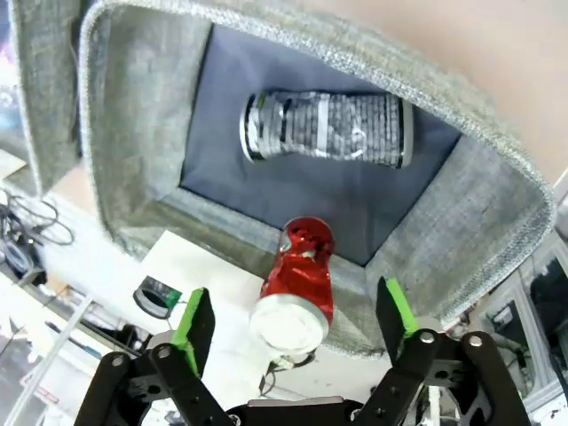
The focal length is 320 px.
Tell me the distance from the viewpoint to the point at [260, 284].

29.5 cm

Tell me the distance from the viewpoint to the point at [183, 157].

28.9 cm

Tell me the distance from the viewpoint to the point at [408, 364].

8.5 cm

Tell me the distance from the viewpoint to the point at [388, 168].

25.0 cm

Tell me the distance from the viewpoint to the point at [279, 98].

23.4 cm

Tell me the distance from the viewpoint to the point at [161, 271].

27.0 cm

